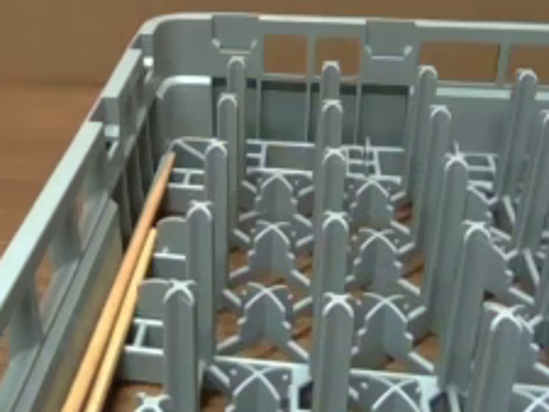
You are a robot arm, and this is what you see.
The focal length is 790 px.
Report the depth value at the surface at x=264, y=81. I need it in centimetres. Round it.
50 cm.

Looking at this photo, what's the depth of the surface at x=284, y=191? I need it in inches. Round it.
18 in.

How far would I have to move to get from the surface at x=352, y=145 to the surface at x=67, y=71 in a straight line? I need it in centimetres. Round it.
26 cm.

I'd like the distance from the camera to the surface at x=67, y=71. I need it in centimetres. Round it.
64 cm.

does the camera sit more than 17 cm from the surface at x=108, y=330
Yes.

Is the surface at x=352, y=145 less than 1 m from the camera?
Yes.

